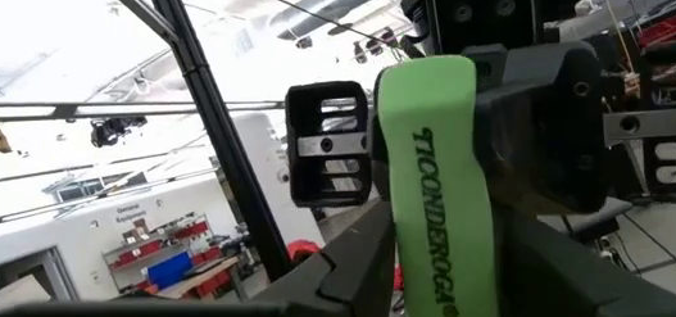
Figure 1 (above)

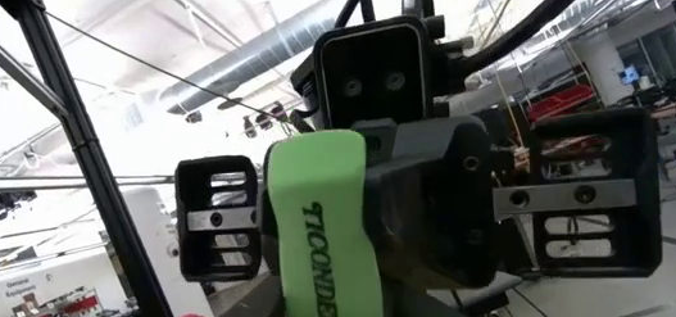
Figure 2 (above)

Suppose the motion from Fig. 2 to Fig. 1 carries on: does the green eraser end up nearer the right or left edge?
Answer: right
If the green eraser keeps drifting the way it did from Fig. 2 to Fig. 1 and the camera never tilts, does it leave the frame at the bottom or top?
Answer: top
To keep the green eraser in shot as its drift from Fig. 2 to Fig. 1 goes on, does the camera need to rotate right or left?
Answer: right
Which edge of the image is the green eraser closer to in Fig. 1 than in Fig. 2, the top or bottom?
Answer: top
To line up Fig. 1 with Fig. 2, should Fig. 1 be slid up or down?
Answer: down
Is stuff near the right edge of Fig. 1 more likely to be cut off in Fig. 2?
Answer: no
